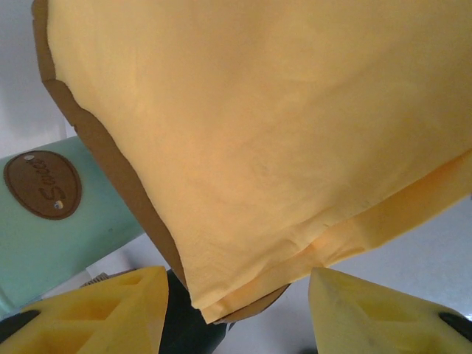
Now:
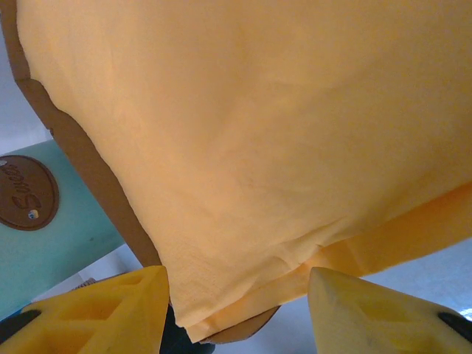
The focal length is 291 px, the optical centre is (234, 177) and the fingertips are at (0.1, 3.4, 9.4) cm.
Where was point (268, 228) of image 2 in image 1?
[279, 212]
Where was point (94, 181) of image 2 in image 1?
[115, 174]
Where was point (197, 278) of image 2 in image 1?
[212, 262]
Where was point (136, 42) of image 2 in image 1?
[160, 45]
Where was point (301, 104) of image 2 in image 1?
[308, 100]
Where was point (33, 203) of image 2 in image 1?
[58, 194]
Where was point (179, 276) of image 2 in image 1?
[195, 262]
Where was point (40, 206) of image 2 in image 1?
[65, 198]
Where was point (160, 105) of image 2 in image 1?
[180, 102]
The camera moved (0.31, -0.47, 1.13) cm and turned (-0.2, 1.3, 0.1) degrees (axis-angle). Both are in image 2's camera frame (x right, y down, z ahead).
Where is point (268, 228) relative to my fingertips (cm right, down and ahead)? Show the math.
In image 1: (279, 212)
Lens distortion: small
Corrected for the turn = (279, 212) rotated by (0.2, -1.3, -0.1) degrees = (272, 211)
Shift in y = 211 − 228 = -17 px
Pixels from centre = 211 − 177 = 34 px
Depth = (focal length × move down − pixels from centre × move ahead) / shift = (291 × (-0.47) − 34 × 1.13) / (-17) = (-136.77 − 38.42) / (-17) = -175.19 / (-17) = 10.3 cm
Right of the camera = (x − centre x) × depth / focal length = (268 − 234) × 10.3 / 291 = 1.2 cm
Down from the camera = (y − centre y) × depth / focal length = (228 − 177) × 10.3 / 291 = 1.8 cm
Offset = (right, down, depth) − fingertips = (1.2, 1.8, 10.3) − (0.1, 3.4, 9.4) = (1.1, -1.6, 0.9) cm
If I closed now, would that point be between the fingertips? no
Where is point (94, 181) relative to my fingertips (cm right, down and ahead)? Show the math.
In image 1: (115, 174)
Lens distortion: small
Corrected for the turn = (115, 174) rotated by (0.2, -1.3, -0.1) degrees = (107, 173)
Shift in x = 107 − 94 = 13 px
Pixels from centre = 107 − 234 = -127 px
Depth = (focal length × move right − pixels from centre × move ahead) / shift = (291 × 0.31 − (-127) × 1.13) / 13 = (90.21 − (-143.51)) / 13 = 233.72 / 13 = 18.0 cm
Right of the camera = (x − centre x) × depth / focal length = (94 − 234) × 18.0 / 291 = -8.7 cm
Down from the camera = (y − centre y) × depth / focal length = (181 − 177) × 18.0 / 291 = 0.2 cm
Offset = (right, down, depth) − fingertips = (-8.7, 0.2, 18.0) − (0.1, 3.4, 9.4) = (-8.8, -3.2, 8.6) cm
If I closed now, would that point be between the fingertips? no
